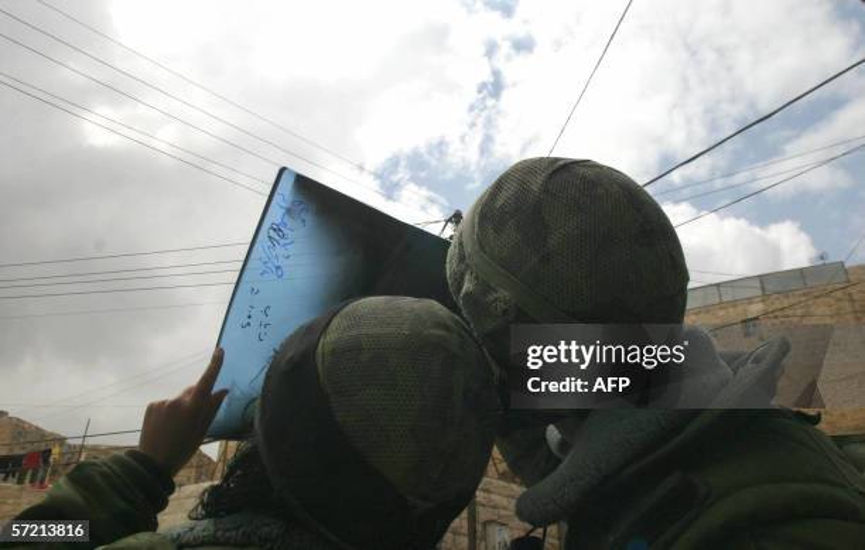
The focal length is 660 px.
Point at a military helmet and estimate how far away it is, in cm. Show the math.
Position in the image: (566, 252)
Endpoints: (450, 255), (679, 249)
Apparent size = √((679 − 450)² + (255 − 249)²) = 229 px
True size ≈ 26.0 cm
Distance from the camera = focal length × true size / apparent size = 660 × 26.0 / 229 = 74.9 cm
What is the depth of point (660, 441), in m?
0.67
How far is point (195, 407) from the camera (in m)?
0.70
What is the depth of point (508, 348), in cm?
77.0
